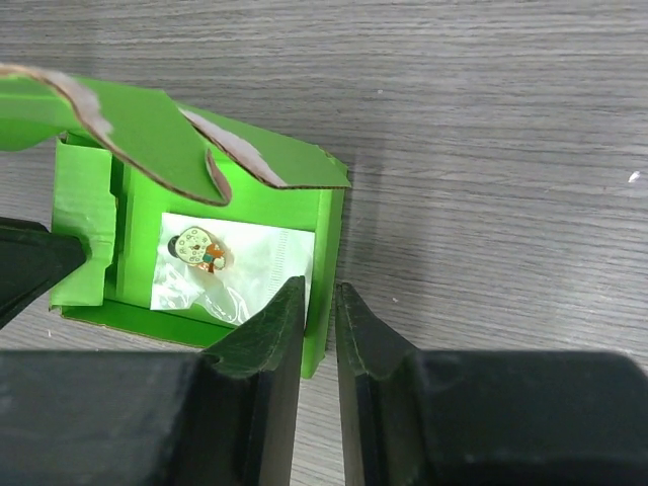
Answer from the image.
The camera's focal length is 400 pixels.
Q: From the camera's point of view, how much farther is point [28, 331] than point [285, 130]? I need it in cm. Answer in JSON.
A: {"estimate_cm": 5}
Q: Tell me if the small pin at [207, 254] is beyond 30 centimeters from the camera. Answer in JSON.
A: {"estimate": false}
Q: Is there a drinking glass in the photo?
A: No, there is not.
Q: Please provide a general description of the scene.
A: An open green box with torn flaps rests on a grey, wood-grained surface. Inside it are a clear and white plastic bag and a small, colourful pin-like item. Black gripper parts are visible along the bottom and at the left edge of the view.
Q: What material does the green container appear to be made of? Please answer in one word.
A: Cardboard
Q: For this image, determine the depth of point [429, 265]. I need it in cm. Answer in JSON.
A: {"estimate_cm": 15}
